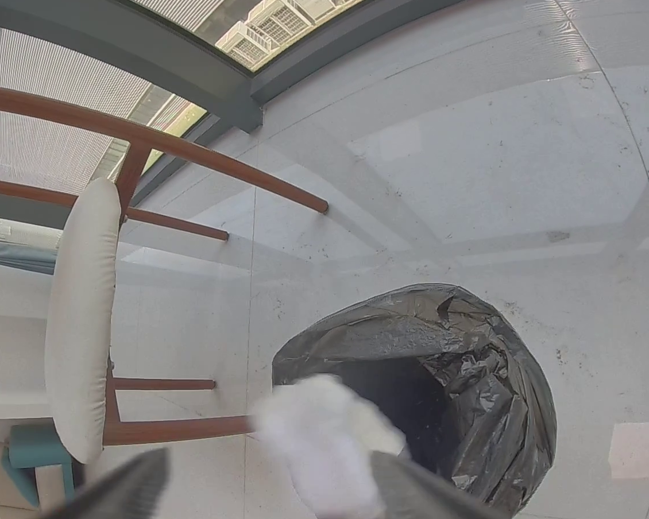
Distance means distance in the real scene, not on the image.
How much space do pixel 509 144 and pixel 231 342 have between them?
0.73 meters

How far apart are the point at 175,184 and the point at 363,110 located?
852 mm

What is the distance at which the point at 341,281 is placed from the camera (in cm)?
58.3

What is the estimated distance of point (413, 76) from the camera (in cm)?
57.0

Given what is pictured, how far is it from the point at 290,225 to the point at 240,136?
1.311 ft

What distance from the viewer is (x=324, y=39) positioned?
0.65 metres

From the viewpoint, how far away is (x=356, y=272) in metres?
0.57

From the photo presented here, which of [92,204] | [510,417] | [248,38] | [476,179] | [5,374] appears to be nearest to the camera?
[510,417]

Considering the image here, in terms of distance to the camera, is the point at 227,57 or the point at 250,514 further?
the point at 227,57

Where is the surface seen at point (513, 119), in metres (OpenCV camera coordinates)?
(0.315, -0.236, 0.448)

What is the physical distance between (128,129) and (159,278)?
2.909 ft

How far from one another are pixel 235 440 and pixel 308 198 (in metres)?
0.61

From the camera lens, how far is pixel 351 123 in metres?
0.64

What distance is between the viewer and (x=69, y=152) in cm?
103.4

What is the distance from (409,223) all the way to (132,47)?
2.338 ft

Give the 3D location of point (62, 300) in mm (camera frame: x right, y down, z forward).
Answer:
(-304, 38, 265)

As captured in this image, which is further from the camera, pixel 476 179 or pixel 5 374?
pixel 5 374

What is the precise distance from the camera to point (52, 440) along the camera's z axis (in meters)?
1.64

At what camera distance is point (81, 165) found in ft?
3.75

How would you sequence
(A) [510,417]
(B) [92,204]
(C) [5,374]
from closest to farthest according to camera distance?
1. (A) [510,417]
2. (B) [92,204]
3. (C) [5,374]

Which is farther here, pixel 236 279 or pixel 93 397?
pixel 236 279

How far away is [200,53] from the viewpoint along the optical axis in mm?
687

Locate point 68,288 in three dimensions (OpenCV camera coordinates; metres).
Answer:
(-0.288, 0.023, 0.261)
